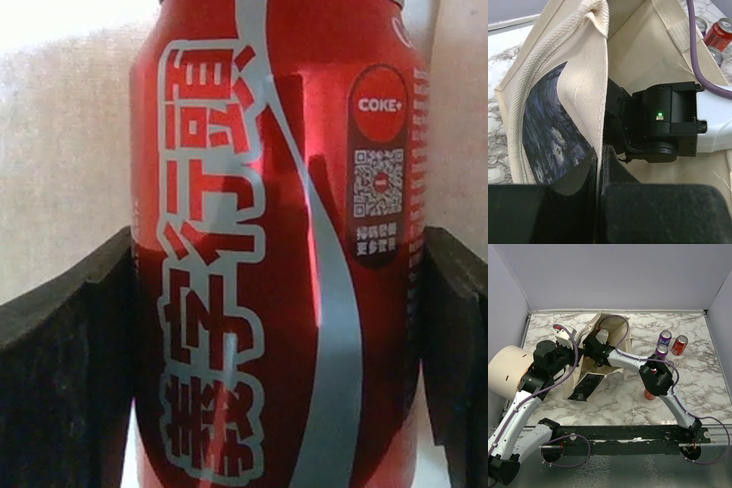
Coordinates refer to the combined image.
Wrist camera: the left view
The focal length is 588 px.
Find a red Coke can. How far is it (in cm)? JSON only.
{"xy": [272, 253], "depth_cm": 10.2}
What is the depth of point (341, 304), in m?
0.105
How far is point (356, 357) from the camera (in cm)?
10.6
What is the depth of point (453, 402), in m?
0.106
